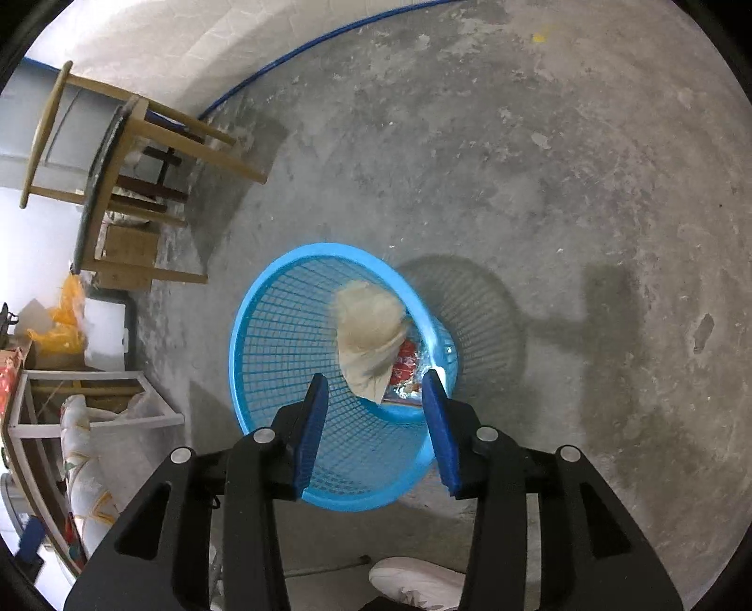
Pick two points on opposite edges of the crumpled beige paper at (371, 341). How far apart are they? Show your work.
Actual size ~ 9.3 cm
Endpoints: (335, 328), (399, 351)
Size in pixels = sqrt((399 - 335)**2 + (351 - 328)**2) = 68 px
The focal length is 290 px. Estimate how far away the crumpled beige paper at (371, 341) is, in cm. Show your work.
Depth = focal length * actual size / size in pixels = 290 * 9.3 / 68 = 39.7 cm
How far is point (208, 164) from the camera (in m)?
0.837
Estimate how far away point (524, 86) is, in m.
0.339
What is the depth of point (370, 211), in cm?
48.0
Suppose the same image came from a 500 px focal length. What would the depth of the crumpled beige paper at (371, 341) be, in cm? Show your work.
Depth = focal length * actual size / size in pixels = 500 * 9.3 / 68 = 68.4 cm
